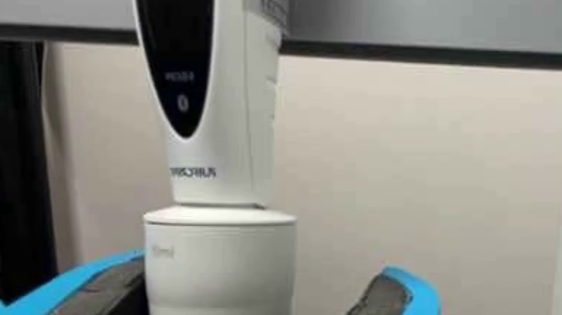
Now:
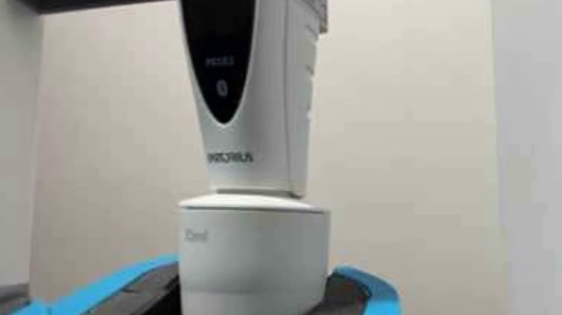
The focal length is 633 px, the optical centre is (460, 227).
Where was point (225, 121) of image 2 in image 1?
moved
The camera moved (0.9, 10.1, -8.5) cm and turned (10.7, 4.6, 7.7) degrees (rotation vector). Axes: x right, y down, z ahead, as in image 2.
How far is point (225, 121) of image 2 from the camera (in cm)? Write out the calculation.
Match in image 1: it moved, so can't triangulate
Estimated depth ≈ 11.0 cm
